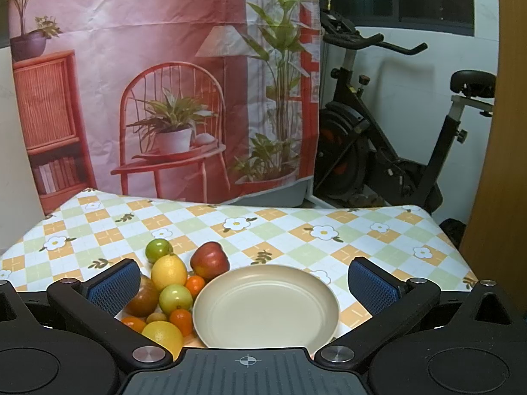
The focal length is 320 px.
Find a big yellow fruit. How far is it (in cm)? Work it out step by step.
Location: (169, 269)
Endpoints: (150, 276), (186, 267)
Span in pixels = √((186 − 150)² + (276 − 267)²) = 37 px
True span ≈ 5.5 cm
Depth = focal length × true span ÷ span in pixels = 320 × 5.5 ÷ 37 = 47.6 cm
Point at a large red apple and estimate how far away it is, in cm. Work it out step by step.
Location: (210, 261)
Endpoints: (193, 269), (224, 252)
Span in pixels = √((224 − 193)² + (269 − 252)²) = 35 px
True span ≈ 5.4 cm
Depth = focal length × true span ÷ span in pixels = 320 × 5.4 ÷ 35 = 49.4 cm
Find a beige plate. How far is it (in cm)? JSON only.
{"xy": [255, 306], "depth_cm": 43.4}
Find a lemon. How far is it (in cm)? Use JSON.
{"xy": [164, 333], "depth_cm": 34.1}
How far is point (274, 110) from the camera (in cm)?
134.5
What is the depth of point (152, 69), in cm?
100.5
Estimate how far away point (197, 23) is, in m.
1.03
